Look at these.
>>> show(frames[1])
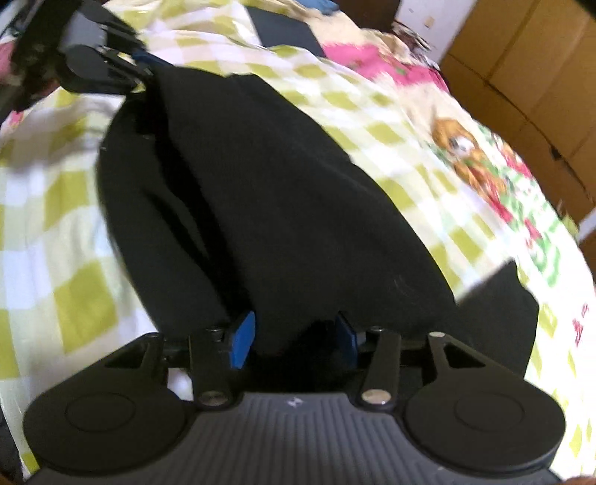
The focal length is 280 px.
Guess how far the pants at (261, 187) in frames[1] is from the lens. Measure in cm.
16.2 cm
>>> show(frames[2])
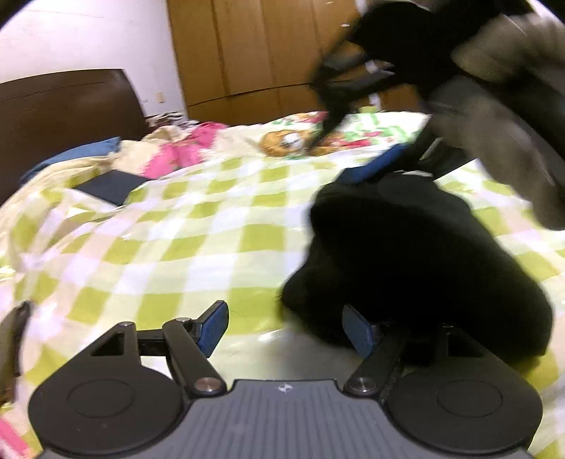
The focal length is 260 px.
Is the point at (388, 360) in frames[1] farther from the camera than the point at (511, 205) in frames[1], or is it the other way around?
the point at (511, 205) in frames[1]
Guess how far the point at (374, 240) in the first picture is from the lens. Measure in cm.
16.8 cm
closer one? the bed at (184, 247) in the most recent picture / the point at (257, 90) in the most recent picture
the bed at (184, 247) in the most recent picture
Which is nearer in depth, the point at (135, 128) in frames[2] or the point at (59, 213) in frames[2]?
the point at (59, 213) in frames[2]
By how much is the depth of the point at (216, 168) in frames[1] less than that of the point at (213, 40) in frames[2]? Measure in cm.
155.9 cm
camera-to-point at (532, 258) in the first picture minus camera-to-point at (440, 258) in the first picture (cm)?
11.2 cm
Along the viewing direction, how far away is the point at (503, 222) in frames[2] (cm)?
28.6 cm
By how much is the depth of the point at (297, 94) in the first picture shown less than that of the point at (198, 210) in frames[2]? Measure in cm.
6.0 cm
